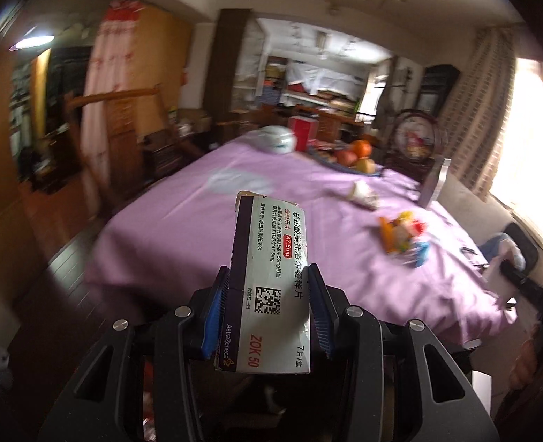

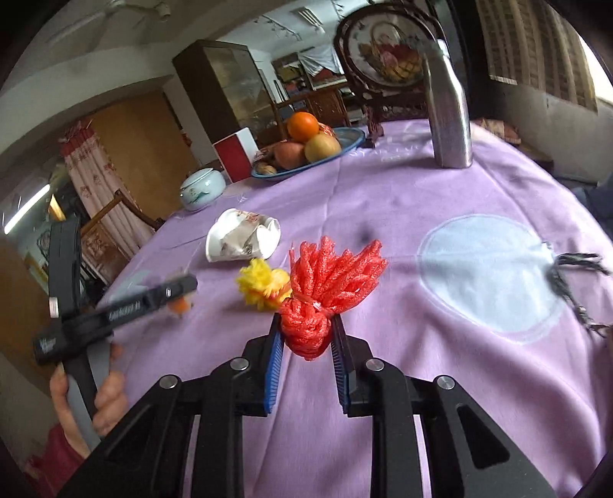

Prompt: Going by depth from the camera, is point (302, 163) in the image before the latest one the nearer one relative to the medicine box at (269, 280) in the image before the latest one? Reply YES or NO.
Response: NO.

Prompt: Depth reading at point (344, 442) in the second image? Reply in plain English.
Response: The camera is 11 cm from point (344, 442) in the second image.

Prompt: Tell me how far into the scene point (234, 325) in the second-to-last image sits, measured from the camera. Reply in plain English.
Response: Point (234, 325) in the second-to-last image sits about 9 cm away.

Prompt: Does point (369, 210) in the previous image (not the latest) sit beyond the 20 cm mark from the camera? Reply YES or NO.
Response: YES.

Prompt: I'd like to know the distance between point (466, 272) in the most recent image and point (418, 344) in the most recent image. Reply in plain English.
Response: Estimated: 8 cm.

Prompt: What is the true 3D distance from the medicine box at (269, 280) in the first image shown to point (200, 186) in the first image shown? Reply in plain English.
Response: 37 cm

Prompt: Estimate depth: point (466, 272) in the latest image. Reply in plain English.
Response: Maybe 17 cm.

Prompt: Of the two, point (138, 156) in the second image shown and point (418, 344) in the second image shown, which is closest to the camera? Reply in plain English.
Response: That would be point (418, 344) in the second image shown.

